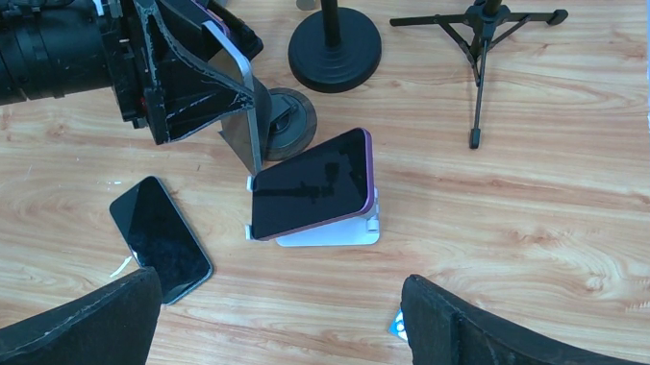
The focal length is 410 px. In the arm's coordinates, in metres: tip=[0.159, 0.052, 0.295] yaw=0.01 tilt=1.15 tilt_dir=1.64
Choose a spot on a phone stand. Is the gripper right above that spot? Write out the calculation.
Phone stand: at (354, 231)
Going straight down, the gripper lands at: (330, 319)
Offset right in the image ≈ 0.028 m
Offset up in the image ≈ 0.090 m
Image right, in the arm's axes = (cos(yaw), sin(yaw)) = (cos(0.01), sin(0.01)) = (1.000, 0.010)
Image up, in the arm's axes = (-sin(yaw), cos(yaw)) = (-0.010, 1.000)
Move = offset right × image right + offset up × image up = 0.028 × (1.000, 0.010) + 0.090 × (-0.010, 1.000) = (0.027, 0.090) m
Target = tip + move = (0.159, 0.052) + (0.027, 0.090) = (0.186, 0.142) m
Length of the move = √(0.027² + 0.090²) = 0.094 m
Lined up (within 0.02 m)? 0.094 ≥ 0.02, so no
